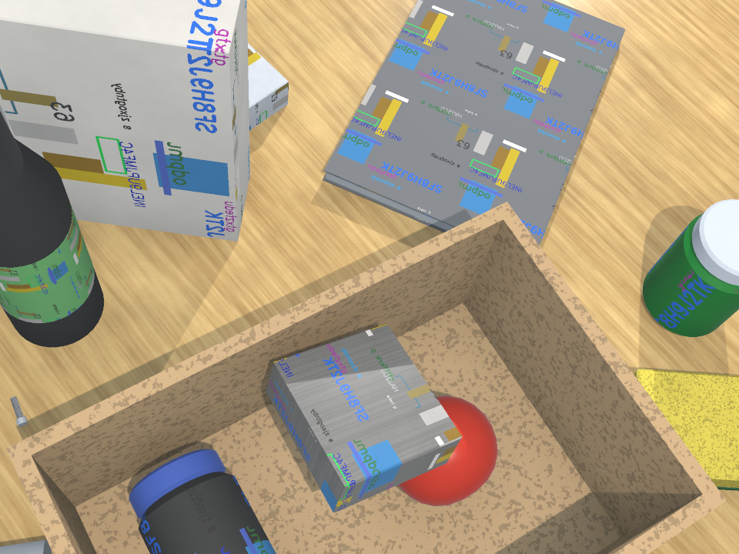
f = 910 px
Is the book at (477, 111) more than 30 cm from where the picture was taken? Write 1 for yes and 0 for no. 1
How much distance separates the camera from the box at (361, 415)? ~48.4 cm
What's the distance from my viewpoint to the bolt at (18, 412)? ~56.4 cm
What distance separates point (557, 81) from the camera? ~71.3 cm
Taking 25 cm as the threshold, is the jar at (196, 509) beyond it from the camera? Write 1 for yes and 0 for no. 1
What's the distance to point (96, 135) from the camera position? ~53.5 cm
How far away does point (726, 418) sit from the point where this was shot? ~58.7 cm
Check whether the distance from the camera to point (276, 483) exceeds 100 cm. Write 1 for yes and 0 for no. 0
